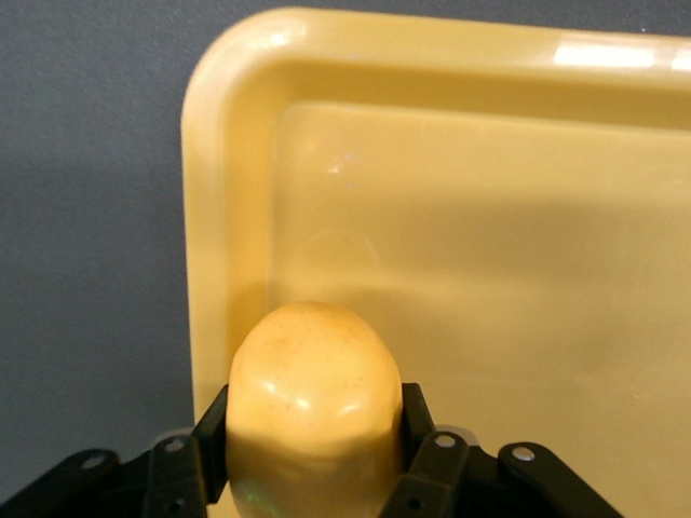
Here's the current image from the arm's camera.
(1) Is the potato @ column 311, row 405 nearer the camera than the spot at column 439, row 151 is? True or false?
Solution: True
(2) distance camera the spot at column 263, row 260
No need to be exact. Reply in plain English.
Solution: Along the camera's viewing axis, the spot at column 263, row 260 is 169 mm out.
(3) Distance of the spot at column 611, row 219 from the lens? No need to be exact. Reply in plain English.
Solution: In camera coordinates, the spot at column 611, row 219 has a depth of 167 mm.
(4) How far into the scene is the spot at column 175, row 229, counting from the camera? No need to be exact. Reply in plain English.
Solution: The depth of the spot at column 175, row 229 is 174 mm.
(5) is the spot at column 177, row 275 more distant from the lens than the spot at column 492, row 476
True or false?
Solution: True
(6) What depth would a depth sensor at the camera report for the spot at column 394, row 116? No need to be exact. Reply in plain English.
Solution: The picture puts the spot at column 394, row 116 at a depth of 158 mm.
